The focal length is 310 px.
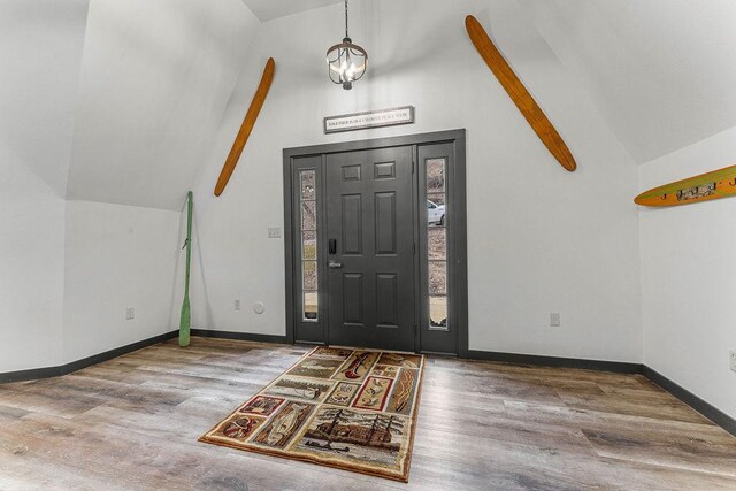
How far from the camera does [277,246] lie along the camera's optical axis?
11.4 ft

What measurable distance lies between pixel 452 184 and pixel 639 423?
2.16 meters

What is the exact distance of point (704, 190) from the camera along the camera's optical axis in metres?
1.89

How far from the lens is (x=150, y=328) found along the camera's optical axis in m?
3.51

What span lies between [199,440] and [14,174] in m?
2.54

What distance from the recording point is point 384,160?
3168 millimetres

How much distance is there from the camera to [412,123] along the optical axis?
10.1 feet

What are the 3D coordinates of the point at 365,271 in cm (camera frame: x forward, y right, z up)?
(324, -3, -27)

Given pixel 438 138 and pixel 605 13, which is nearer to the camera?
pixel 605 13

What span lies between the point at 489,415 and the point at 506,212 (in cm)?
170

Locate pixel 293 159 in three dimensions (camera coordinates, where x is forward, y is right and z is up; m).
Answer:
(3.46, -0.82, 0.95)

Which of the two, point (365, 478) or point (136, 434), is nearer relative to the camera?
point (365, 478)

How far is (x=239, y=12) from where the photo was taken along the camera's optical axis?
3270mm

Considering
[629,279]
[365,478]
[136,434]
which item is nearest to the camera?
[365,478]

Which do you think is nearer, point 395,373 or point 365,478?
point 365,478

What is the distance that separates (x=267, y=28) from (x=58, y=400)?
155 inches

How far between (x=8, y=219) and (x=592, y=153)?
479cm

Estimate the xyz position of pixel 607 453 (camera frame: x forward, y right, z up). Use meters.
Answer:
(1.61, 1.23, -1.07)

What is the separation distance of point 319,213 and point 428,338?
67.7 inches

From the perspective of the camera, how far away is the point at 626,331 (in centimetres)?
261

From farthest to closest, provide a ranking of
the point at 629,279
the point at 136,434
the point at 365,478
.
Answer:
the point at 629,279, the point at 136,434, the point at 365,478

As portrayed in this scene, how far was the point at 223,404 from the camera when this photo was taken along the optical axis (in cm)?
217

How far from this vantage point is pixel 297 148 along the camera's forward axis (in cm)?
341
